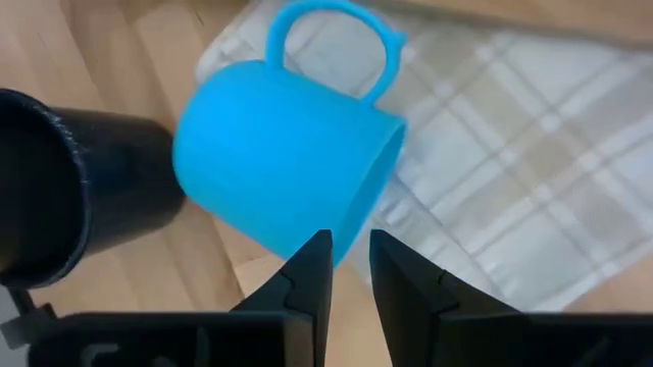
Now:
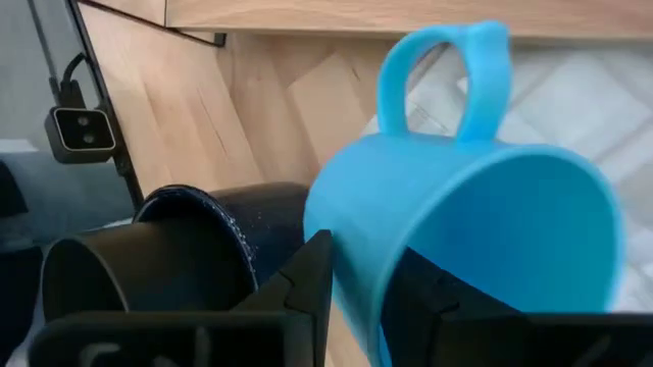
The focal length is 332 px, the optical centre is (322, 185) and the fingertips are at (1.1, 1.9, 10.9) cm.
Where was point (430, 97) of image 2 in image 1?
[254, 33]
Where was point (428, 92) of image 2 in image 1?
[253, 28]
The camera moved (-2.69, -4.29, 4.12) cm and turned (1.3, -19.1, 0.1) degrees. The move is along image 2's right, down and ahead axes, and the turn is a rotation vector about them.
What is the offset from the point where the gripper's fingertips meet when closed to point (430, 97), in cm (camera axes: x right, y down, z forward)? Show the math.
Match in image 1: (254, 33)
Lens distortion: small
Corrected for the turn = (254, 33) rotated by (-1.3, 19.1, -0.1) degrees = (366, 44)
Shift in x = 366 - 430 = -64 px
Pixels from centre = 366 - 322 = 44 px
Depth = (focal length · move right - pixels from centre · move ahead) / shift = (332 · (-2.69) - 44 · 4.12) / (-64) = (-893.08 - 181.28) / (-64) = -1074.36 / (-64) = 16.8 cm
Right of the camera = (x - centre x) · depth / focal length = (430 - 322) · 16.8 / 332 = 5.5 cm
Down from the camera = (y - centre y) · depth / focal length = (97 - 185) · 16.8 / 332 = -4.5 cm
From the fingertips = (right, down, depth) - fingertips = (5.5, -4.5, 16.8) - (1.1, 1.9, 10.9) = (4.4, -6.4, 5.9) cm
Between the fingers? no
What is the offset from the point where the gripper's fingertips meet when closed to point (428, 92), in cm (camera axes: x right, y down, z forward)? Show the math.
Match in image 1: (253, 28)
Lens distortion: small
Corrected for the turn = (253, 28) rotated by (-1.3, 19.1, -0.1) degrees = (365, 39)
Shift in x = 365 - 428 = -63 px
Pixels from centre = 365 - 322 = 43 px
Depth = (focal length · move right - pixels from centre · move ahead) / shift = (332 · (-2.69) - 43 · 4.12) / (-63) = (-893.08 - 177.16) / (-63) = -1070.24 / (-63) = 17.0 cm
Right of the camera = (x - centre x) · depth / focal length = (428 - 322) · 17.0 / 332 = 5.4 cm
Down from the camera = (y - centre y) · depth / focal length = (92 - 185) · 17.0 / 332 = -4.8 cm
From the fingertips = (right, down, depth) - fingertips = (5.4, -4.8, 17.0) - (1.1, 1.9, 10.9) = (4.3, -6.7, 6.1) cm
Between the fingers? no
